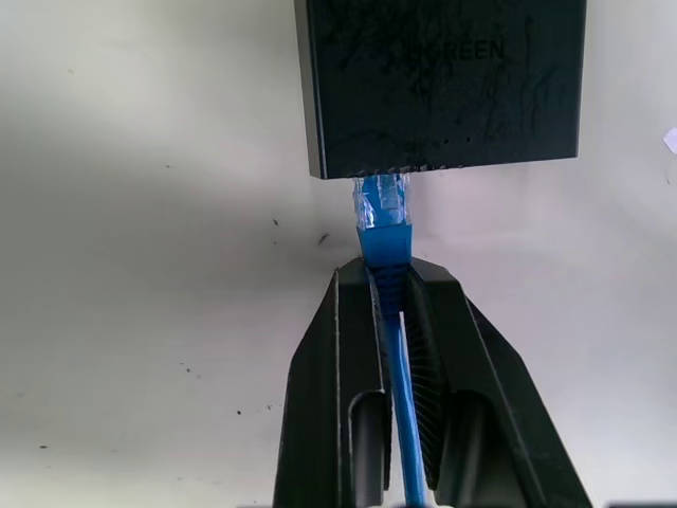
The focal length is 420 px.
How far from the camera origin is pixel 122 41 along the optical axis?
0.08 meters

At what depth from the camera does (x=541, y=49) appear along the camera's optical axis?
0.217ft

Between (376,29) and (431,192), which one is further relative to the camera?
(431,192)

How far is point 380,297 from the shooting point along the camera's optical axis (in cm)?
8.9

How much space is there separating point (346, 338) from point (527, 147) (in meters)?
0.04

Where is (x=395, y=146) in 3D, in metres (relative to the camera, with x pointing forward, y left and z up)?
(0.068, -0.010, 0.017)

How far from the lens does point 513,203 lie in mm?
107

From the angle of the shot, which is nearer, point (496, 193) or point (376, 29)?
point (376, 29)

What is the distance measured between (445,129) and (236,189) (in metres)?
0.05

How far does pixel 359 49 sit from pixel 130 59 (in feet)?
0.17

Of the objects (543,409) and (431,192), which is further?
(431,192)

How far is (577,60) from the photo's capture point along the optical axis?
0.219 feet

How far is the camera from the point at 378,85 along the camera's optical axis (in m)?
0.07

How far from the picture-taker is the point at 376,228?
85mm

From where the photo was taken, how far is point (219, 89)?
0.09 metres

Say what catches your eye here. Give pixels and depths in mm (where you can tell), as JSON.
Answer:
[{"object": "small black box", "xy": [444, 85], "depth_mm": 66}, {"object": "blue Ethernet cable", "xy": [384, 235]}]

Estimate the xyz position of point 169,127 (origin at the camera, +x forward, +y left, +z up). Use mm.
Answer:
(89, 35, 27)

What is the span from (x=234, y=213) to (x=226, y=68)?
0.102 feet
